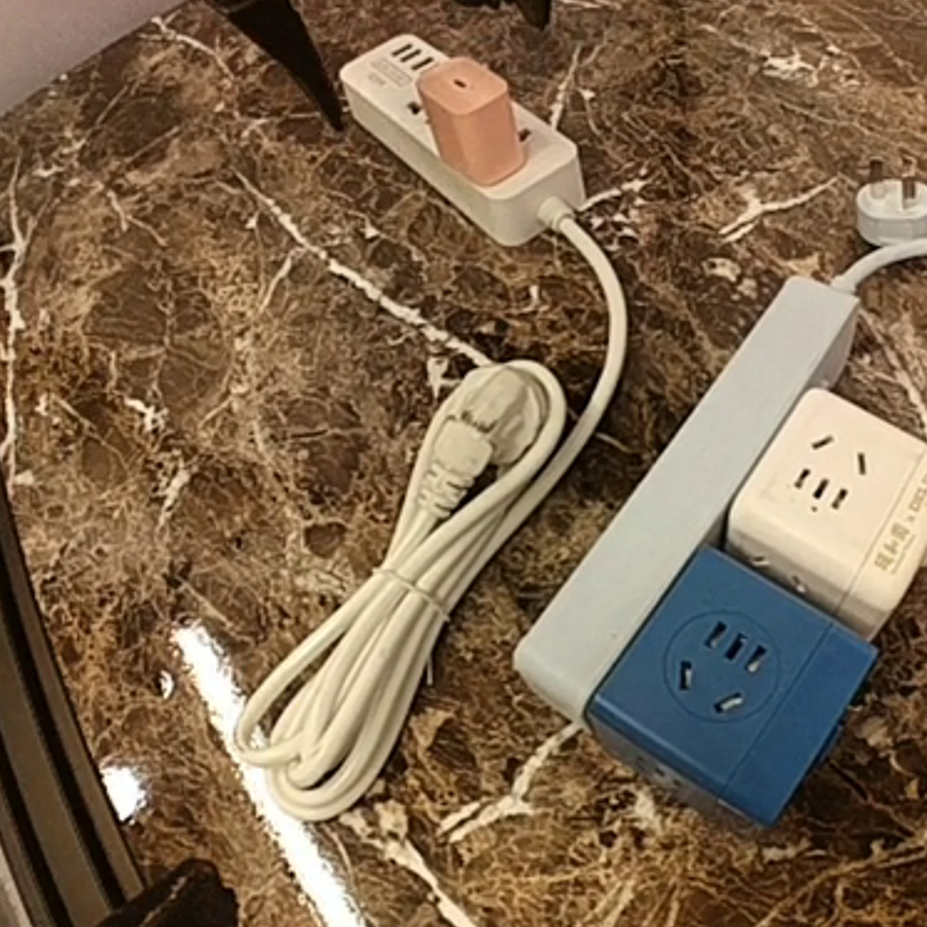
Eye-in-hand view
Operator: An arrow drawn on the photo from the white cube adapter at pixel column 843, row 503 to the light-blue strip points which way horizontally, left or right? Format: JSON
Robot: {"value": "left"}
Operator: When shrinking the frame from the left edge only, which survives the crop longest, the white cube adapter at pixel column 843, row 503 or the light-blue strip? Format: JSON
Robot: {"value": "the white cube adapter"}
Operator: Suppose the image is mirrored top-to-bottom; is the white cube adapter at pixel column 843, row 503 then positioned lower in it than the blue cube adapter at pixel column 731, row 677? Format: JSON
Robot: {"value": "yes"}
